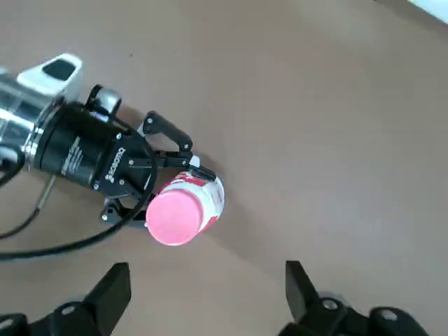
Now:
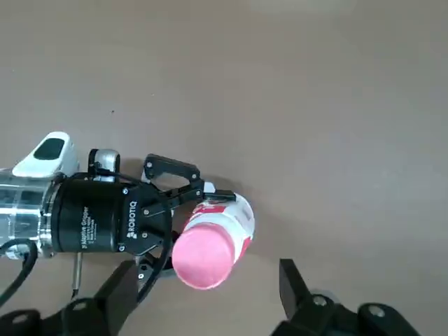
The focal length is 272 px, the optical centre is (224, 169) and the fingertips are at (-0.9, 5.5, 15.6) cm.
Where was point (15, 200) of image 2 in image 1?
[12, 106]
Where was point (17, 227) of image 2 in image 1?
[7, 131]
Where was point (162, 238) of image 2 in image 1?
[137, 191]
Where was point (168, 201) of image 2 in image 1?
[155, 160]
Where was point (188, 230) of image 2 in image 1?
[169, 191]
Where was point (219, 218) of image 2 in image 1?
[198, 191]
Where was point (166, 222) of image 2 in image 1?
[144, 178]
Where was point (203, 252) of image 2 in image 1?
[176, 214]
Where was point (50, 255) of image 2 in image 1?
[26, 169]
